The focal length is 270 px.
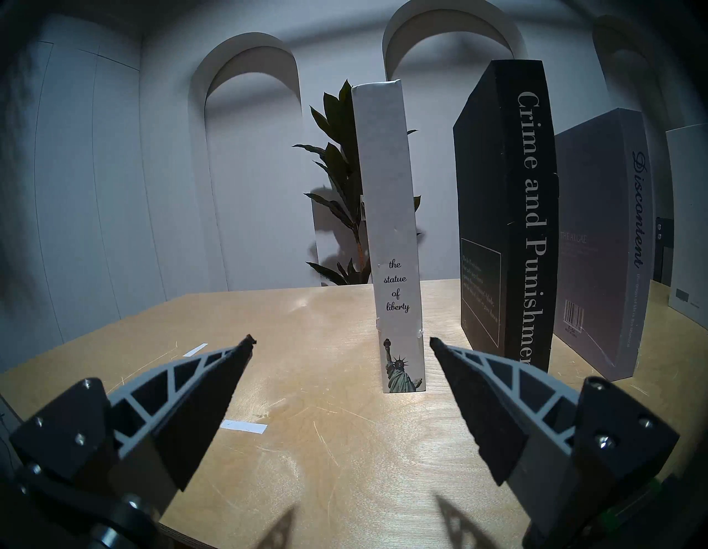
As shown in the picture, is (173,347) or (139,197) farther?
(139,197)

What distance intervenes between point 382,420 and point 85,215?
1911 mm

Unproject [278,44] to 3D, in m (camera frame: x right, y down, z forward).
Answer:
(-0.430, -1.422, 1.474)

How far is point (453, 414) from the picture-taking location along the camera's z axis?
0.208m

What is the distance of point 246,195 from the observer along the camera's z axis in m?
1.815

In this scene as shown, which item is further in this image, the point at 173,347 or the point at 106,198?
the point at 106,198

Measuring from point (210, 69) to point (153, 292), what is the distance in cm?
160.0

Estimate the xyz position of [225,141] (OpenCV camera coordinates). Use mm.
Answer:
(-850, -914, 1771)

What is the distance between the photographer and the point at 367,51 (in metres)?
1.328

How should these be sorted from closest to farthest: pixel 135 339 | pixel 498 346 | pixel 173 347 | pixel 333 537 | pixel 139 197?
pixel 333 537
pixel 498 346
pixel 173 347
pixel 135 339
pixel 139 197

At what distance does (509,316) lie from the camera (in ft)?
0.644

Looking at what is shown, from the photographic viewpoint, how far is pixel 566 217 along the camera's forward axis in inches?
10.47

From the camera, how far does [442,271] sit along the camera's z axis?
167.5cm

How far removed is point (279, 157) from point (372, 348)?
1692 mm

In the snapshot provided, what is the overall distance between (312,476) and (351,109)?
4.193 ft

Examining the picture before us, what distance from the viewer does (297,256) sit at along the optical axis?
5.963ft

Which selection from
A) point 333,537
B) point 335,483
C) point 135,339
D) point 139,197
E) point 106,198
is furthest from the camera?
point 139,197

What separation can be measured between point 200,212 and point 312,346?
1728 mm

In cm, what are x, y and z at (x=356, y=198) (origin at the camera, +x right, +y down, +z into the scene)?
(4.2, -35.8, 129.0)

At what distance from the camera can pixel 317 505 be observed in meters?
0.143

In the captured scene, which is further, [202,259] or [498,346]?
[202,259]

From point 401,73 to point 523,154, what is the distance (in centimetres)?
174.4

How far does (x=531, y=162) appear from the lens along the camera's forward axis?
17.2 cm
